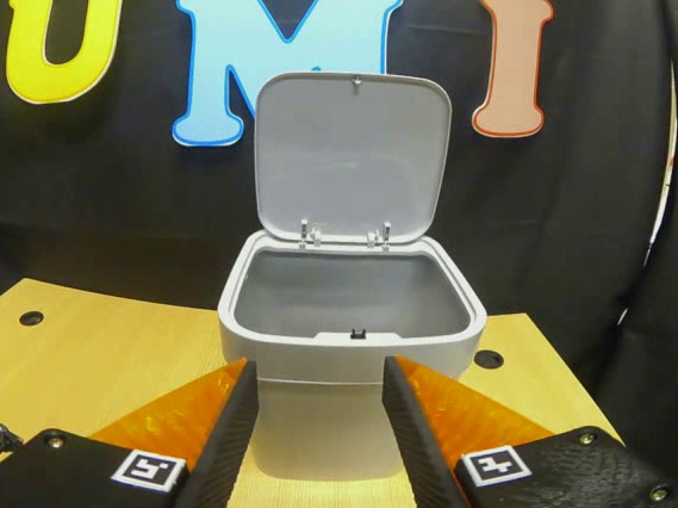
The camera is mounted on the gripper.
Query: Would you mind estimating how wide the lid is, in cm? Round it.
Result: 19
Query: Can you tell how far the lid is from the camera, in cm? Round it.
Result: 35
